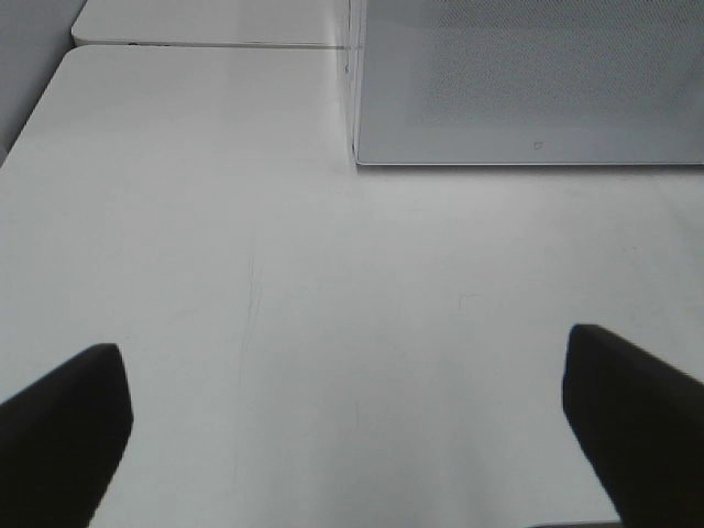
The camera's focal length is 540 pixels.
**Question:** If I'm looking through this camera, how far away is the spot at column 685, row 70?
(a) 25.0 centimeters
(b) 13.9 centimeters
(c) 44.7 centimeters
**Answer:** c

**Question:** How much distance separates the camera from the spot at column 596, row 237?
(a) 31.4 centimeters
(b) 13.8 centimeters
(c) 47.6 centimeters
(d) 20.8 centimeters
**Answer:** c

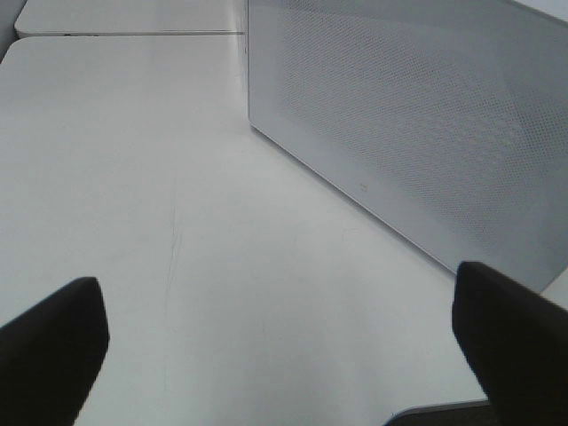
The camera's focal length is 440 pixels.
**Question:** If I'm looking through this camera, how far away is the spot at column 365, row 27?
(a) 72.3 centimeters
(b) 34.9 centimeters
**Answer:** b

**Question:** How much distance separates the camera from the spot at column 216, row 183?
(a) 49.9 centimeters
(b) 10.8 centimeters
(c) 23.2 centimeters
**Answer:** a

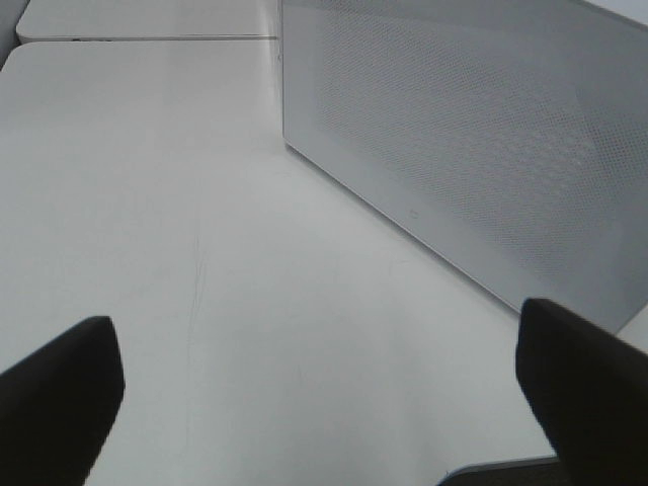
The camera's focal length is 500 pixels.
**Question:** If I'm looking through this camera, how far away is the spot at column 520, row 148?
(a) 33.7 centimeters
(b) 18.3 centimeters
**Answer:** a

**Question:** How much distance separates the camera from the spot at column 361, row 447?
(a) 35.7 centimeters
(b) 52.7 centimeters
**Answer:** a

